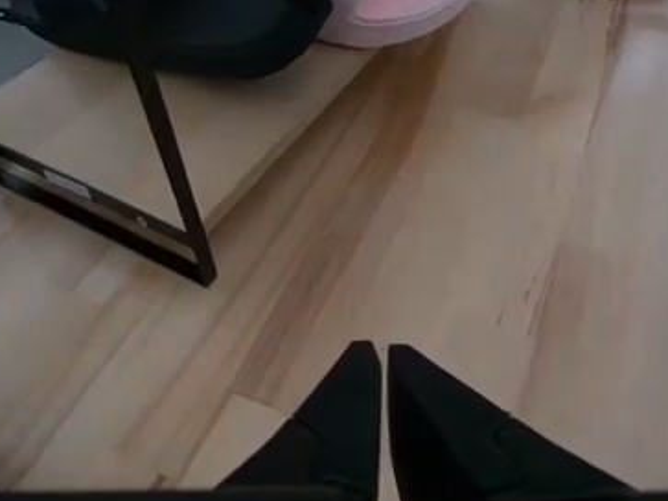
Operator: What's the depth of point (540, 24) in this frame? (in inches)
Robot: about 20.4 inches
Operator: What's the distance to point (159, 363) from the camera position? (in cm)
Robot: about 31.0 centimeters
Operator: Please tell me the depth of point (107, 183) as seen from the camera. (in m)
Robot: about 0.336 meters
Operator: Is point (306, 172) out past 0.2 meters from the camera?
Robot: yes
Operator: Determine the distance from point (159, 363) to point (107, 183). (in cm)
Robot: about 10.7 centimeters
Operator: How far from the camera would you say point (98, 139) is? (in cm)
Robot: about 36.2 centimeters
